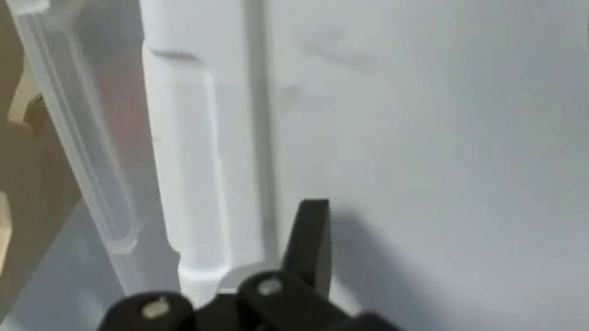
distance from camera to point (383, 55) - 14 centimeters
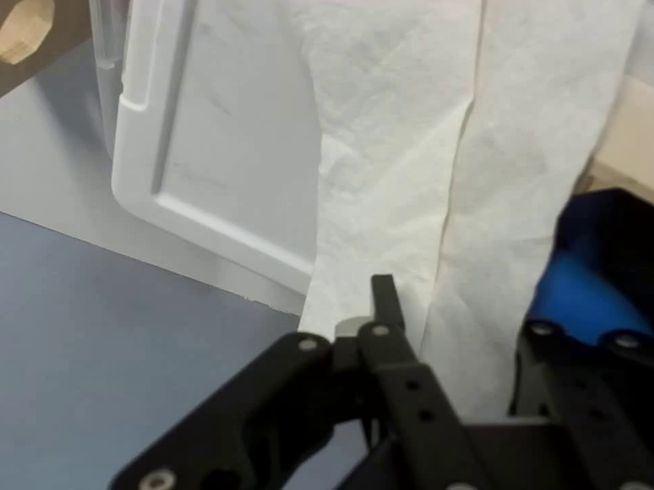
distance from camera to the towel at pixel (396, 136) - 16 centimeters
